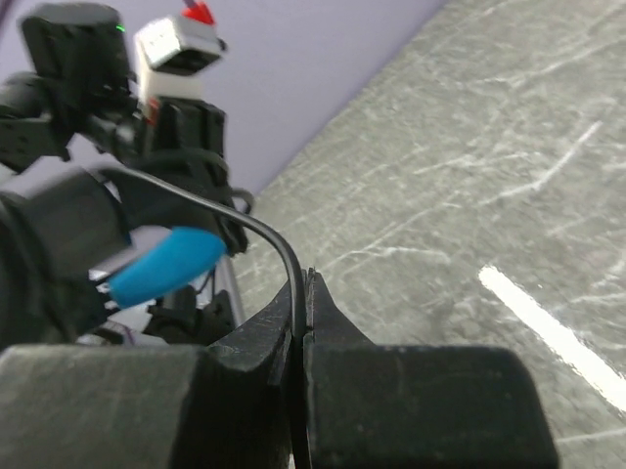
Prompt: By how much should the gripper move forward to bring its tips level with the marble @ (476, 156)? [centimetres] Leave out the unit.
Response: 32.7

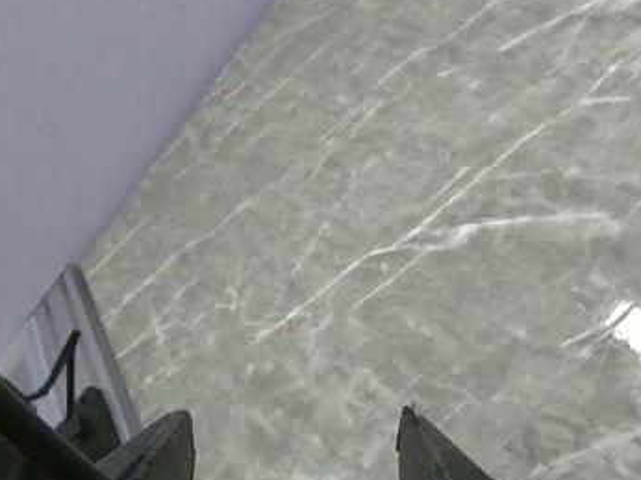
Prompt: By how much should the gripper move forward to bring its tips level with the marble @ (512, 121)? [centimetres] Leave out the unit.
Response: 29.1

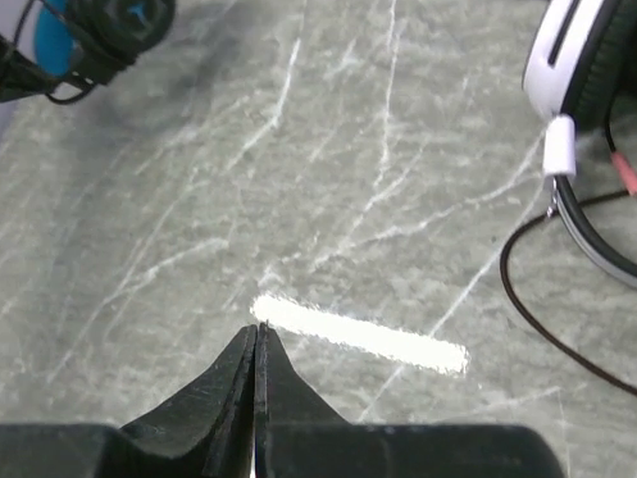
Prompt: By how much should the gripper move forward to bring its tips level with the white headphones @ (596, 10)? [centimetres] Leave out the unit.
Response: 21.1

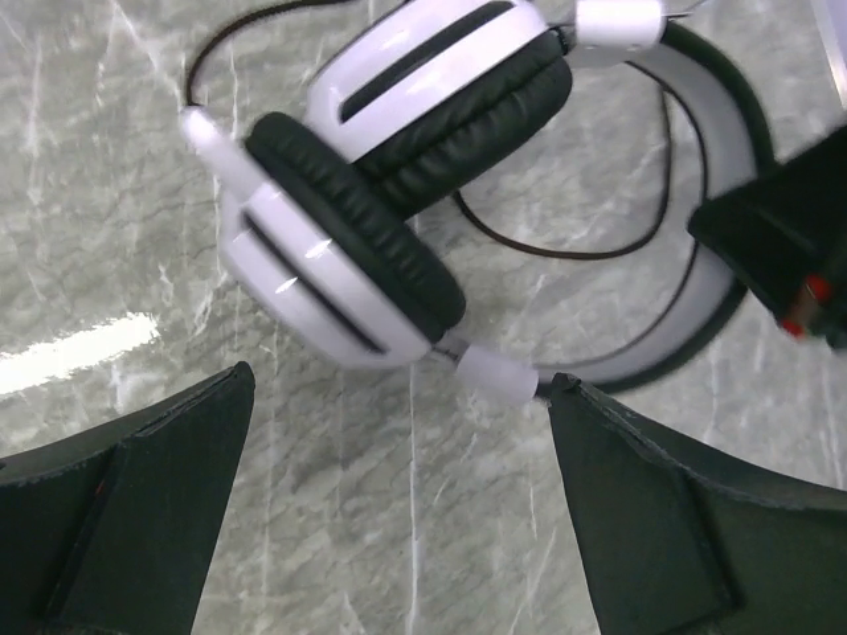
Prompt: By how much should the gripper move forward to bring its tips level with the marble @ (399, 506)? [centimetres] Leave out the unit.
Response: 2.0

